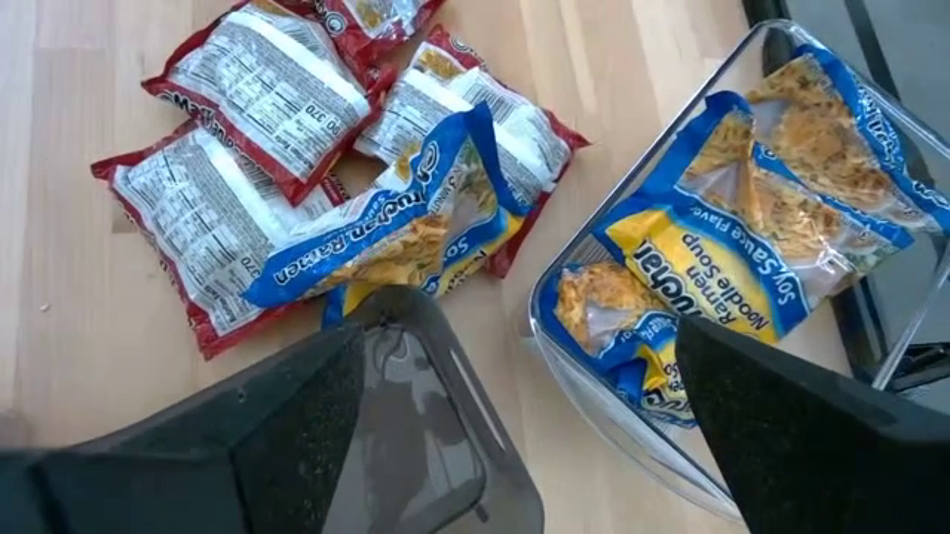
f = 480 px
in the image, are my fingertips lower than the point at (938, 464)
no
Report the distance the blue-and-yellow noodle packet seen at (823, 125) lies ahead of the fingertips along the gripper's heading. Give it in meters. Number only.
0.183
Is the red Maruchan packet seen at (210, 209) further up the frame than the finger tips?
yes
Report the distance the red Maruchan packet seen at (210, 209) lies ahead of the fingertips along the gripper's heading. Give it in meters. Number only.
0.162
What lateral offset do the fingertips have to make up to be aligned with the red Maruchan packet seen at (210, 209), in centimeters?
left: 15.6
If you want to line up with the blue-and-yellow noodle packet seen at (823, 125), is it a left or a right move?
right
